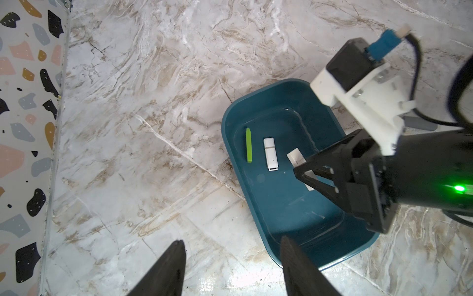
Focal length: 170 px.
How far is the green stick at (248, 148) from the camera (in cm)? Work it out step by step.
True size ≈ 5.9 cm
Endpoints: (247, 127), (250, 163)
Apparent size = sqrt((250 - 247)^2 + (163 - 127)^2) = 36 px
Distance = focal length * true size / apparent size = 170 * 5.9 / 36 = 27.9 cm
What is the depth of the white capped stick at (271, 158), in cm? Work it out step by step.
True size ≈ 5.5 cm
Endpoints: (268, 138), (273, 170)
Apparent size = sqrt((273 - 268)^2 + (170 - 138)^2) = 32 px
Distance = focal length * true size / apparent size = 170 * 5.5 / 32 = 29.2 cm
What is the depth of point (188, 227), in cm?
27.8
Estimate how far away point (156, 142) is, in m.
0.310
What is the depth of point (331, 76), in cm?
14.7
